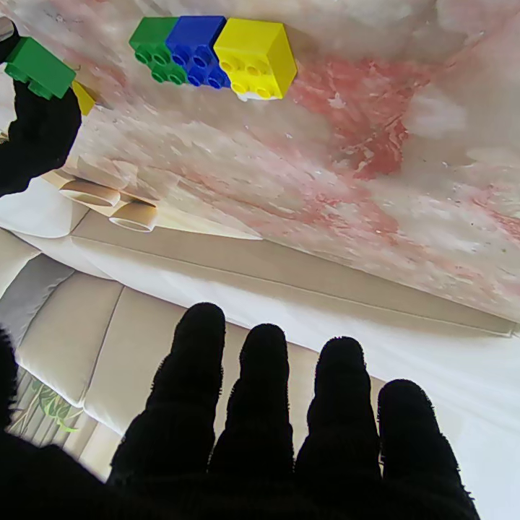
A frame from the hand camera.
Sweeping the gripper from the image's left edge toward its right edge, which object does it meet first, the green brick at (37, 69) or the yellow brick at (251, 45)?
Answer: the green brick
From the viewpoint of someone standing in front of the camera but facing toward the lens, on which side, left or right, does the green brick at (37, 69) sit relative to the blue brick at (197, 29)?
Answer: right
